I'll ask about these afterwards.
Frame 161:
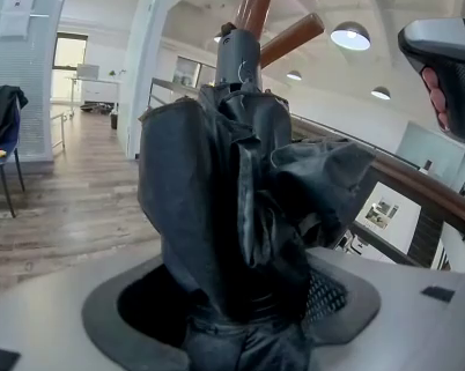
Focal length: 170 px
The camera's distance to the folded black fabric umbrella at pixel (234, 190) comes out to 0.08 m.
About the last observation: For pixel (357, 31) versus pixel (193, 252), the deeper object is pixel (357, 31).
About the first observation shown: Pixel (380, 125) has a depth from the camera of 3.94 m.
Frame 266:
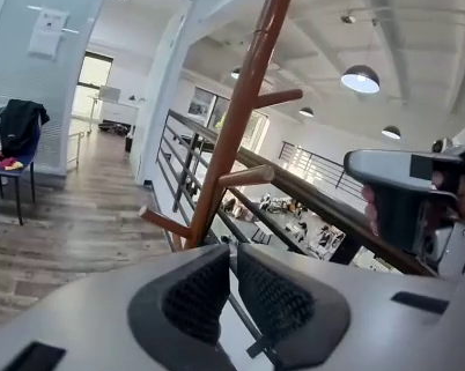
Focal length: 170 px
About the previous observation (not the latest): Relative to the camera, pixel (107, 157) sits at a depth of 1.97 m.
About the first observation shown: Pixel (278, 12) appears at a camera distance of 3.02 m.
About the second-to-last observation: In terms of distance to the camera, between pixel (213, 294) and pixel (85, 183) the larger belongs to pixel (85, 183).
